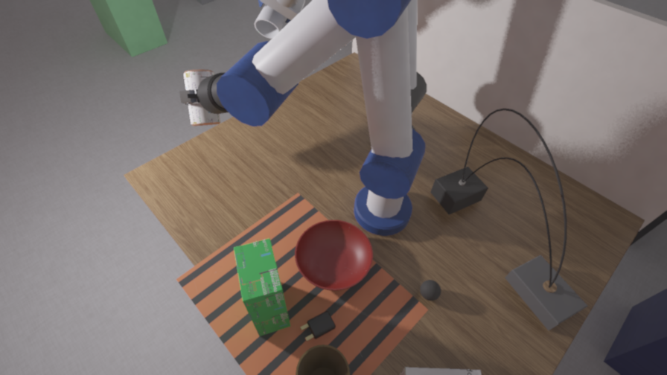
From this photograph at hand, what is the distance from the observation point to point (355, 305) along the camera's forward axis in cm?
73.1

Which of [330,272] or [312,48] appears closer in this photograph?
[312,48]

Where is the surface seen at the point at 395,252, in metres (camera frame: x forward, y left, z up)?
(0.807, -0.138, -0.145)

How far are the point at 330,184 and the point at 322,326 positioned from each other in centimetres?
36.0

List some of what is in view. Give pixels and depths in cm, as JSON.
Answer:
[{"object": "ball", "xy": [430, 290], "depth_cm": 71.4}, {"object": "box", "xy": [261, 286], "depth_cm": 56.3}, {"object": "charger", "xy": [319, 325], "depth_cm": 68.8}, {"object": "bowl", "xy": [333, 254], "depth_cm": 79.5}]

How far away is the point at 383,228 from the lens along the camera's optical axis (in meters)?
0.807

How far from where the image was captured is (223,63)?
2516 millimetres

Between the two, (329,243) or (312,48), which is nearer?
(312,48)

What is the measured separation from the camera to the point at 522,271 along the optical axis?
0.740 metres

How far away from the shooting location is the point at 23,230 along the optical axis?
5.476 ft

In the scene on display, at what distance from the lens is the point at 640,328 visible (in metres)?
1.303

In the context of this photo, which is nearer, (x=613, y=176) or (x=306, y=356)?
(x=306, y=356)

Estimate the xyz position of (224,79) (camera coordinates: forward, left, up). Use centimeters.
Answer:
(58.6, 17.6, 17.5)

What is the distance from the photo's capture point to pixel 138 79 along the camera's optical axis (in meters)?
2.382

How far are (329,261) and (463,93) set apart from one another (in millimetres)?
644

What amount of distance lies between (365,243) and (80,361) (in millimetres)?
1258

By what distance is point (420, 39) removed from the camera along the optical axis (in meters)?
1.065

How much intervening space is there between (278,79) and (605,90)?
0.711 meters
